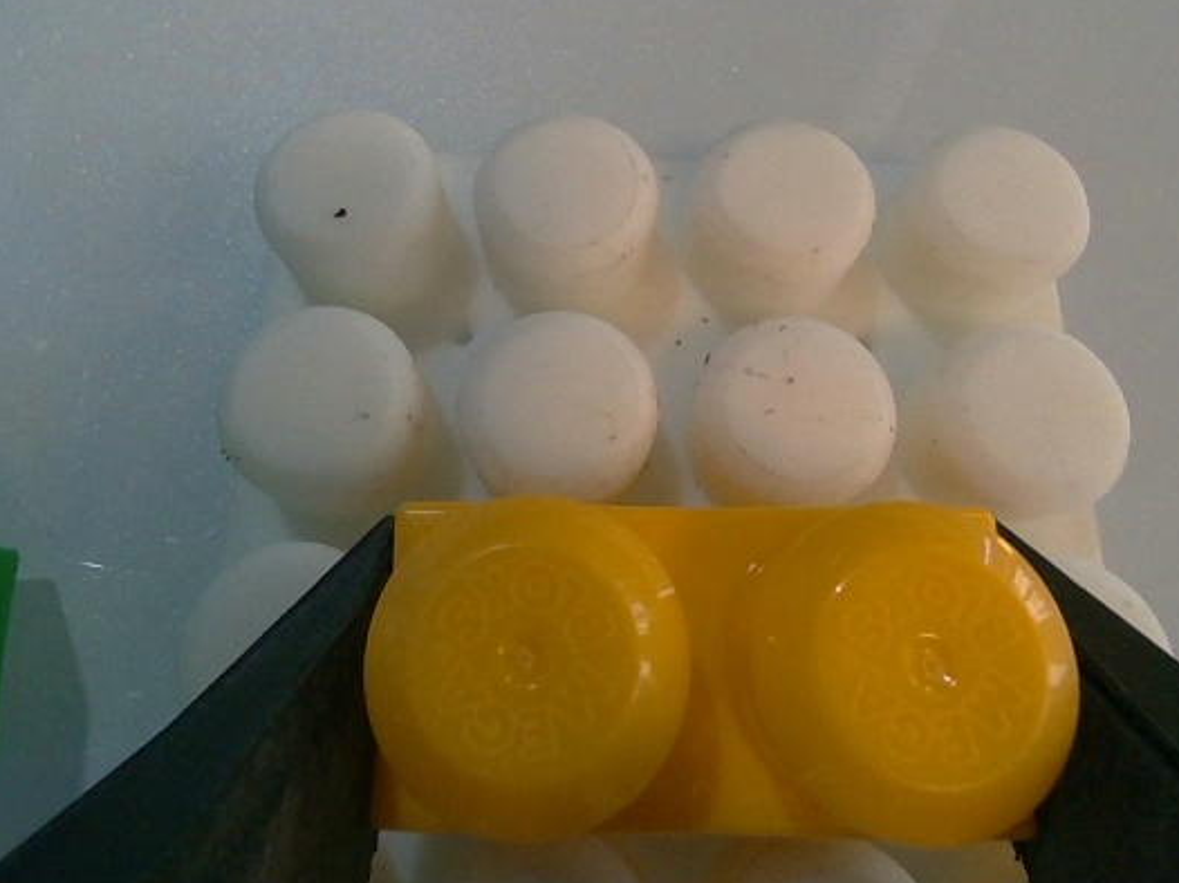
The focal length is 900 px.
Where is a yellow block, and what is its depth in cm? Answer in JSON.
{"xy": [586, 668], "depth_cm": 6.8}
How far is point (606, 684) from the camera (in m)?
0.067
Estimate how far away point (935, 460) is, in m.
0.116
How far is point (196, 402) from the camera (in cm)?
14.3
